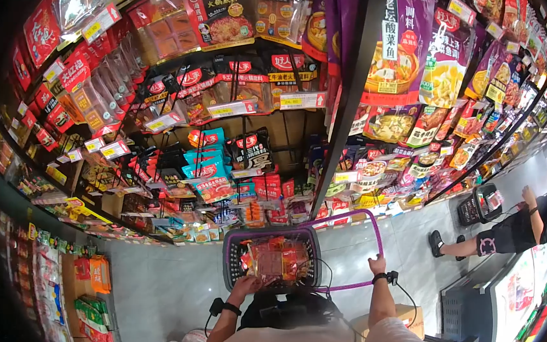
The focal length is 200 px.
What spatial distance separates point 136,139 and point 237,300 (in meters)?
0.83

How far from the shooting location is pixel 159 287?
1.41 meters

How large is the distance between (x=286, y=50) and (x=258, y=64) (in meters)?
0.10

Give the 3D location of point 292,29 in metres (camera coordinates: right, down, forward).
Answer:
(0.044, -0.371, 0.418)

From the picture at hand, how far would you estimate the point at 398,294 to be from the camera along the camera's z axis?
1087mm

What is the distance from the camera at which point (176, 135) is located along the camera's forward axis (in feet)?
2.81

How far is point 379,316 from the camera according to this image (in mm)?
360

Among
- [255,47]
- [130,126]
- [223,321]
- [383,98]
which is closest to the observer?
[383,98]

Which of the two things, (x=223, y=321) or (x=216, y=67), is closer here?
(x=223, y=321)

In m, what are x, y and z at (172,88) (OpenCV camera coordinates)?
(-0.345, -0.273, 0.559)

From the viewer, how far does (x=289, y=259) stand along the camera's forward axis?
112.4 cm

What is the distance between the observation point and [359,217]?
4.866 feet

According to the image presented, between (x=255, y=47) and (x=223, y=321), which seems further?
(x=255, y=47)

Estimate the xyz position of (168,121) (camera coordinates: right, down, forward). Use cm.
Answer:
(-24.4, -11.2, 39.7)

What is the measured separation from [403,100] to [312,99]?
0.20 metres

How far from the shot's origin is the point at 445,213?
135.3 cm

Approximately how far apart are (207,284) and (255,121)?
1.39m

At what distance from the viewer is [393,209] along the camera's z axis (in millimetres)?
1429

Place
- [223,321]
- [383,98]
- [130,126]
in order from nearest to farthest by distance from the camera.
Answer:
[383,98] < [223,321] < [130,126]

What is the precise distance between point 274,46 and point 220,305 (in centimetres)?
85.3

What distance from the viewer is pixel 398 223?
150.7 centimetres

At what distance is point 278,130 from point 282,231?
609 millimetres
